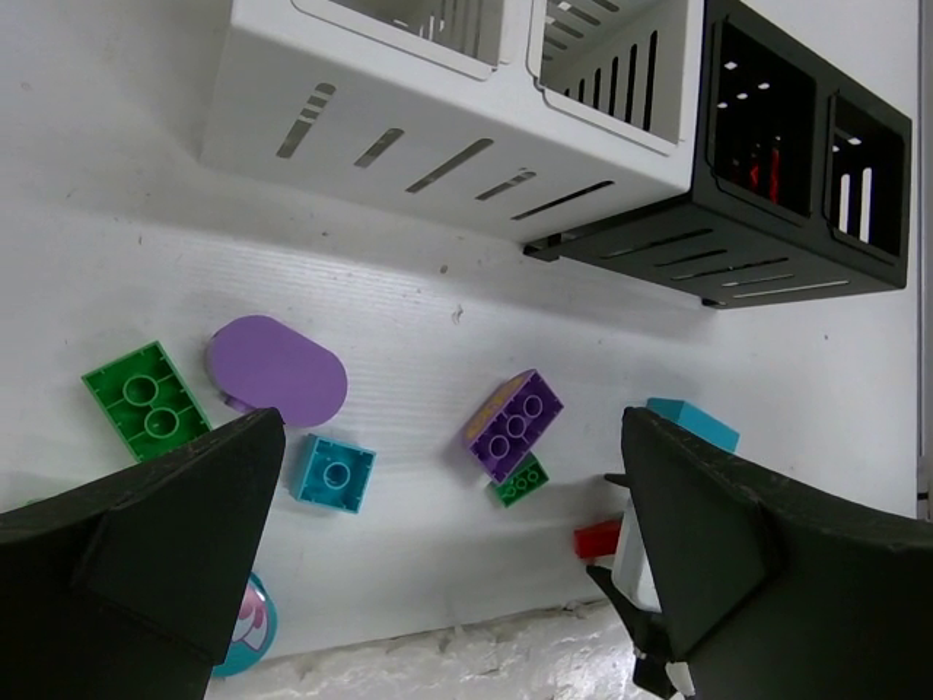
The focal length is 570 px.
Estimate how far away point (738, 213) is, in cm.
26.0
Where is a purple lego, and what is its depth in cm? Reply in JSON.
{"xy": [503, 430], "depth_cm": 32.5}
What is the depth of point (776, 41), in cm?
27.8
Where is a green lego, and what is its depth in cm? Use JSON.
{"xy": [140, 393], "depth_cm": 24.1}
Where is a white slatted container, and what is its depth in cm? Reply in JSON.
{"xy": [516, 120], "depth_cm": 20.3}
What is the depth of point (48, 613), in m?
0.07
